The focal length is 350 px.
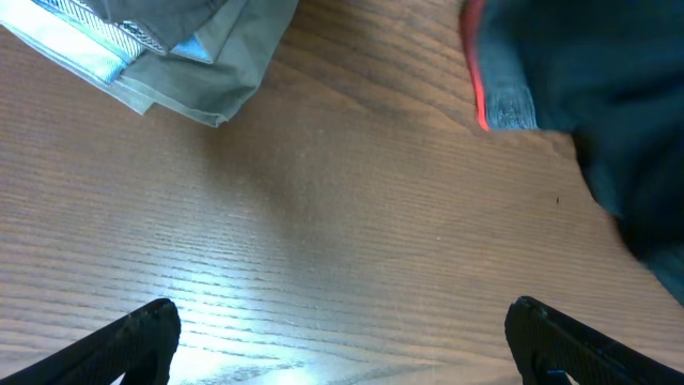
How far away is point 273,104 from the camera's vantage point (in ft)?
0.75

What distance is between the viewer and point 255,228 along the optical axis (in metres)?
0.23

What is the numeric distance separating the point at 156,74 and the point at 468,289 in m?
0.26

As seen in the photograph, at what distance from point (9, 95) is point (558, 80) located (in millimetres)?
369

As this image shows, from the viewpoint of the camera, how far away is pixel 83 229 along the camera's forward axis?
0.20 m

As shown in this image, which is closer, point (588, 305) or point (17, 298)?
point (17, 298)

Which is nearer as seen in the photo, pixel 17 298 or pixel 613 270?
pixel 17 298

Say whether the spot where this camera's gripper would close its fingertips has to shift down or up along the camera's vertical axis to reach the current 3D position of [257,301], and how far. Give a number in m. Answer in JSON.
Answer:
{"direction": "down", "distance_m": 0.038}

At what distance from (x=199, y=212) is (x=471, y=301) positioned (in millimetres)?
215

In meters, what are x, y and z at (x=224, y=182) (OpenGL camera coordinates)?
(-0.077, 0.007, -0.223)

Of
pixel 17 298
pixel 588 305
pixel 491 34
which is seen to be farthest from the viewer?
pixel 588 305

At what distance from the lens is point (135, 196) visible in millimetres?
210

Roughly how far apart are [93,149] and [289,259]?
13.6cm

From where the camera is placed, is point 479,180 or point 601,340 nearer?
point 601,340

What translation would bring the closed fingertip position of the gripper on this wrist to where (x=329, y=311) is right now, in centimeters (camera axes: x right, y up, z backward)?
(-1.0, -5.0, -15.0)

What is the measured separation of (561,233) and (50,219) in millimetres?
371

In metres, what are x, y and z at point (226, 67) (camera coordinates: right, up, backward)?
(-0.072, 0.076, -0.210)

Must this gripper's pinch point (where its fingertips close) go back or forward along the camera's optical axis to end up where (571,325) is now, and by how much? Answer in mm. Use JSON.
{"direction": "back", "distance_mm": 22}

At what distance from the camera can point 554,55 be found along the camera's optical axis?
27.4 cm

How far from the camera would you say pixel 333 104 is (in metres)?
0.24

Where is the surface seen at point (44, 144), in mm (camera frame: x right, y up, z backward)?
(-172, 28, -196)

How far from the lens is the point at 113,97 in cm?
20.5

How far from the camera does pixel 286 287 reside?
9.33 inches

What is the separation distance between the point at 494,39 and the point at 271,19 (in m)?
0.17

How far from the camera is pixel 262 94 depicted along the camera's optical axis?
22.7 cm

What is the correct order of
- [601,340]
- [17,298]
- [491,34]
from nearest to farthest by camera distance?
[601,340], [17,298], [491,34]

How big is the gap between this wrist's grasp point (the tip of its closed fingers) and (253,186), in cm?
15.0
